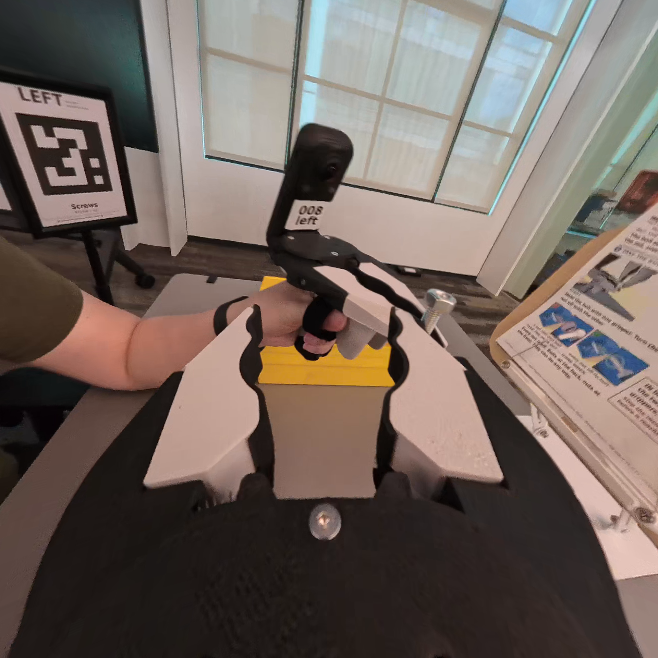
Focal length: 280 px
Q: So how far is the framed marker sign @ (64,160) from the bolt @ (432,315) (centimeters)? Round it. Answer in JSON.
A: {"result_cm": 88}
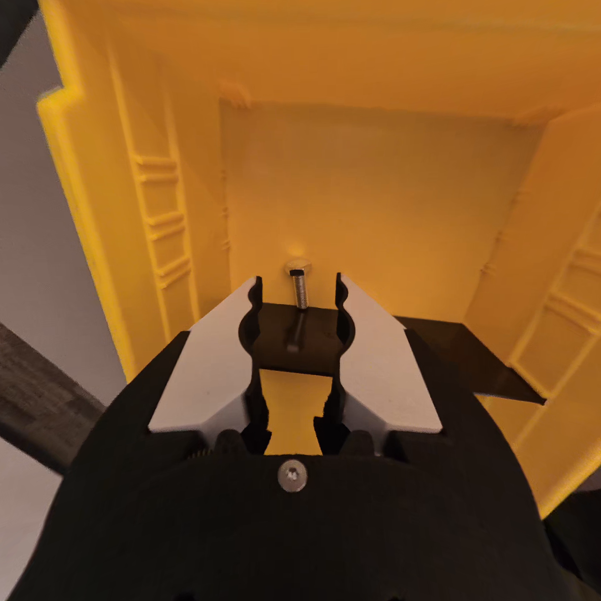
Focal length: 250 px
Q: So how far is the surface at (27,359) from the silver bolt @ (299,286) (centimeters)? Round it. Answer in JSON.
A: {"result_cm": 190}
